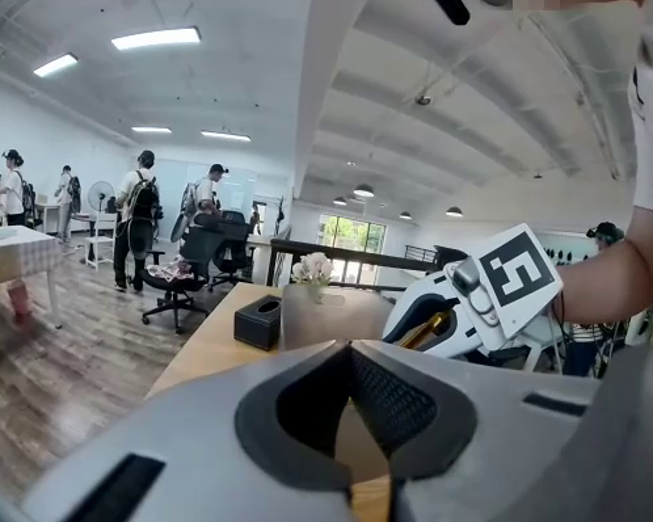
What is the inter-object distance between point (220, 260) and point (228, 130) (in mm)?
4418

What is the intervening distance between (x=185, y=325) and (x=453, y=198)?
7009mm

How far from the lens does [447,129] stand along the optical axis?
10.084 ft

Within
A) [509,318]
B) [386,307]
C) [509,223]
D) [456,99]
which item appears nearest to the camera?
[509,318]

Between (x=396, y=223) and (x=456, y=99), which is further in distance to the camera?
(x=396, y=223)

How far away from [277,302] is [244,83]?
436.2 centimetres

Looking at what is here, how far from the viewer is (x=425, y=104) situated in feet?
5.685

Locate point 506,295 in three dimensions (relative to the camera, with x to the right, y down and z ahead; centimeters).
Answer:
(15.2, 3.3, 13.0)

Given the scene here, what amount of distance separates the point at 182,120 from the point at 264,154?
2616 millimetres

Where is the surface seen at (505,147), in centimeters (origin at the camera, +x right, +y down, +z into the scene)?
(408.1, -257.0, 307.6)

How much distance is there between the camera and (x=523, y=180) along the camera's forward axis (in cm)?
367.7

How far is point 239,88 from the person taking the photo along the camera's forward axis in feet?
9.832

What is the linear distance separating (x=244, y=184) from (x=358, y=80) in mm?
3728

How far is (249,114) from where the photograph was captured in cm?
397.3

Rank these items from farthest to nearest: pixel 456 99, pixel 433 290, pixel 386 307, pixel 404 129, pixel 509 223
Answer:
pixel 509 223
pixel 404 129
pixel 456 99
pixel 386 307
pixel 433 290

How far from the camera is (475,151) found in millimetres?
3637

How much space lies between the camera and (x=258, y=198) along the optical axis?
5078mm

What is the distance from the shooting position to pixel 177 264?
5.734ft

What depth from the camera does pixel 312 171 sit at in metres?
5.195

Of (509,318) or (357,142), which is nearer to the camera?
(509,318)

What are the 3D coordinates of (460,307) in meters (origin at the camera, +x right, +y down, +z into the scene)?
(0.138, 0.051, 0.177)

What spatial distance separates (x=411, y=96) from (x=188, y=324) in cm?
459.9

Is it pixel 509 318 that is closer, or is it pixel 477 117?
pixel 509 318
